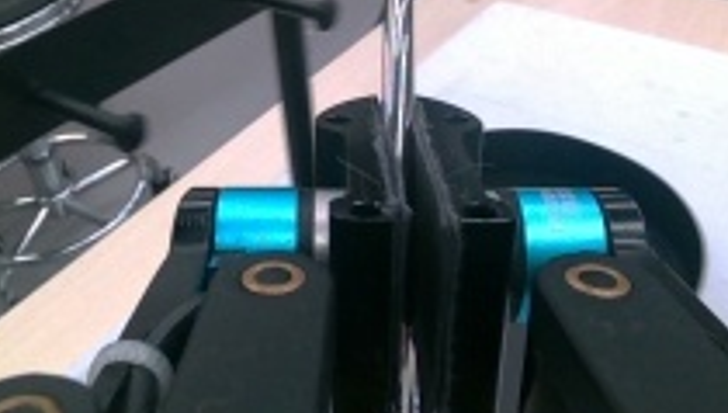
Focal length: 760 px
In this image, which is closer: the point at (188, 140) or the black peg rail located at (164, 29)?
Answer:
The black peg rail located at (164, 29)
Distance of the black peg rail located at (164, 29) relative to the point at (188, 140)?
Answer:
1376 mm
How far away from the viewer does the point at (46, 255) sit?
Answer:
1261 mm
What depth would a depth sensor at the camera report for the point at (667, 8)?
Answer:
582 mm
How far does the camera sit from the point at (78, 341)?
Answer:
371 mm
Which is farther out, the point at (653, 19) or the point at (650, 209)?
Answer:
The point at (653, 19)
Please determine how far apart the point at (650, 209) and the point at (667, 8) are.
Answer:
281 mm
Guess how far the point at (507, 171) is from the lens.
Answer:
412 mm
